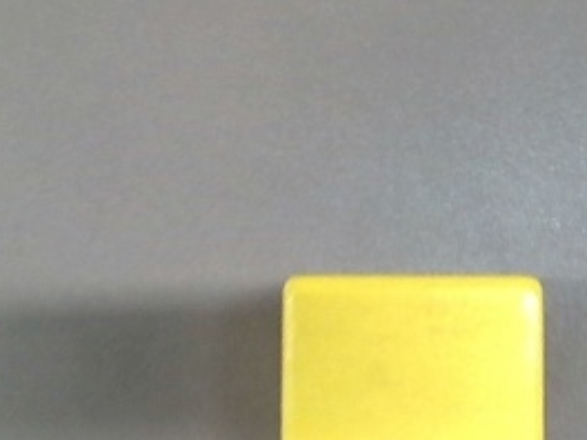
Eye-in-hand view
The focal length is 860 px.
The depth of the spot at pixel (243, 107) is 22.2cm.
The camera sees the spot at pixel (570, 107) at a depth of 21.0cm.
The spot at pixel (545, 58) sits 21.2cm from the camera.
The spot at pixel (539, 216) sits 21.0cm from the camera.
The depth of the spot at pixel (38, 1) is 23.2cm.
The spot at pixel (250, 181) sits 22.0cm from the camera.
